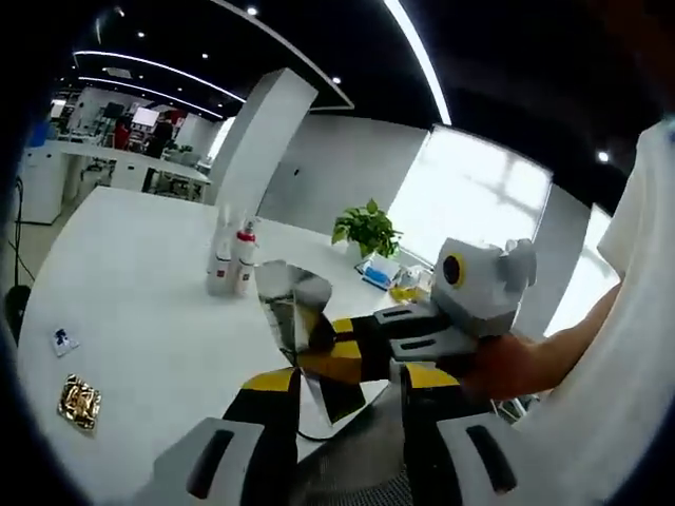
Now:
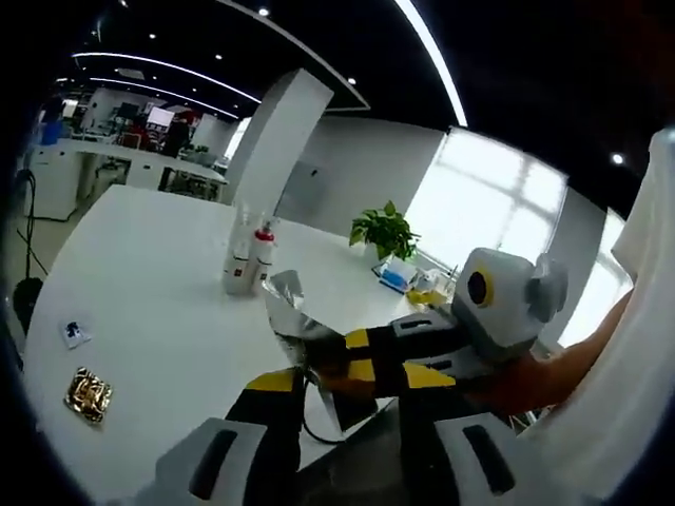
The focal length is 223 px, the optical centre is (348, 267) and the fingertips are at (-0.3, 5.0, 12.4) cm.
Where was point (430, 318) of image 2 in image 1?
[411, 308]
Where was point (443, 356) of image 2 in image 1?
[425, 337]
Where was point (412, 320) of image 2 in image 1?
[394, 311]
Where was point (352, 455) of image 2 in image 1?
[343, 451]
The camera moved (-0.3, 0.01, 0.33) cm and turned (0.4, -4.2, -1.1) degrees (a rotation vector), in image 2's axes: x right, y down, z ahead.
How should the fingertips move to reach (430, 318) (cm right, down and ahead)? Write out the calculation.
In image 1: (411, 308)
Lens distortion: small
With the camera's turn undone = (411, 308) rotated by (-0.4, 4.2, 1.1) degrees = (428, 312)
Parallax in y = 312 - 318 = -6 px, too small to triangulate
Depth ≈ 17.6 cm
Right of the camera ≈ 7.0 cm
Down from the camera ≈ 4.3 cm
Offset = (right, down, depth) - fingertips = (7.0, 4.3, 17.6) - (-0.3, 5.0, 12.4) = (7.3, -0.7, 5.2) cm
If I closed now, would that point be between the fingertips? no
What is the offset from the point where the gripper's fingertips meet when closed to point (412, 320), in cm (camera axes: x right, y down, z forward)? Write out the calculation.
In image 1: (394, 311)
Lens distortion: small
With the camera's turn undone = (394, 311) rotated by (-0.4, 4.2, 1.1) degrees = (411, 314)
Parallax in y = 314 - 320 = -6 px, too small to triangulate
Depth ≈ 17.8 cm
Right of the camera ≈ 5.4 cm
Down from the camera ≈ 4.5 cm
Offset = (right, down, depth) - fingertips = (5.4, 4.5, 17.8) - (-0.3, 5.0, 12.4) = (5.7, -0.5, 5.4) cm
If I closed now, would that point be between the fingertips? no
